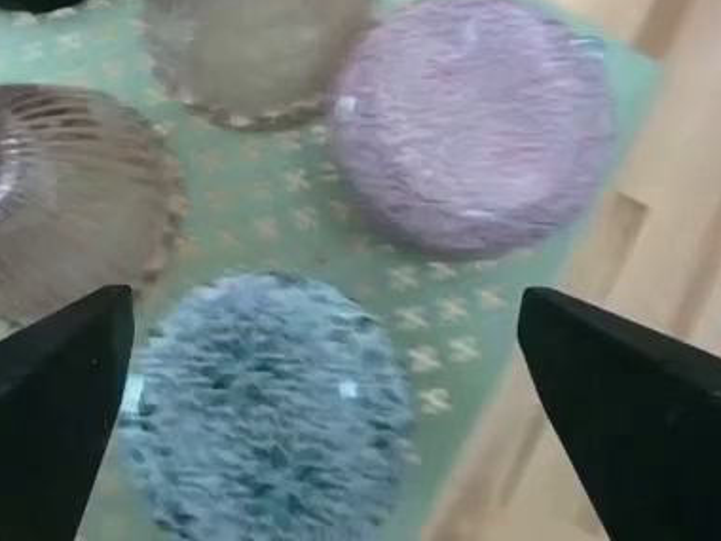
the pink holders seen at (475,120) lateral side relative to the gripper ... right
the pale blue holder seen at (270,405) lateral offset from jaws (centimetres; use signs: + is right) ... -1
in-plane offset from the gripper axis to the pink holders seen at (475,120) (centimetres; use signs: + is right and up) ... 3, 3
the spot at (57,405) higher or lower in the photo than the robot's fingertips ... lower
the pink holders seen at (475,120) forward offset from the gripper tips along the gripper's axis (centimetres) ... 4
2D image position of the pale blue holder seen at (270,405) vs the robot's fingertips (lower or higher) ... lower
